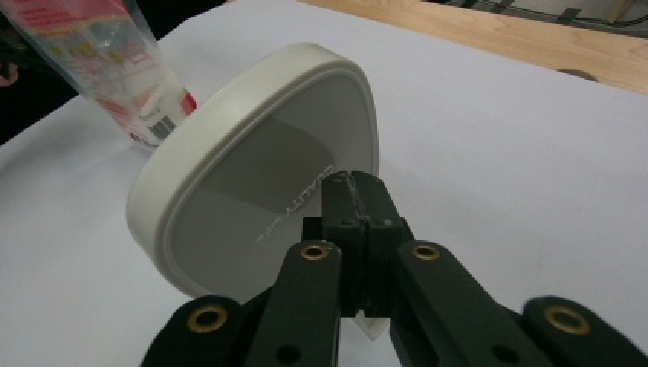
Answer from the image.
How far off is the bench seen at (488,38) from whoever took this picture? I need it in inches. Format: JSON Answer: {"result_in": 14.0}
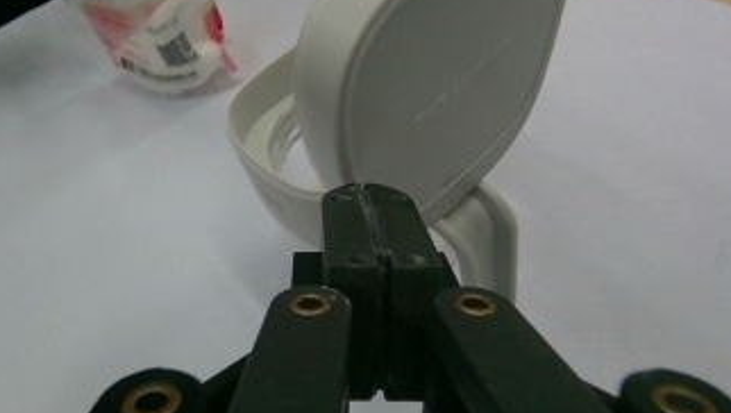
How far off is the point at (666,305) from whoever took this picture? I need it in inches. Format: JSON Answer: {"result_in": 8.6}
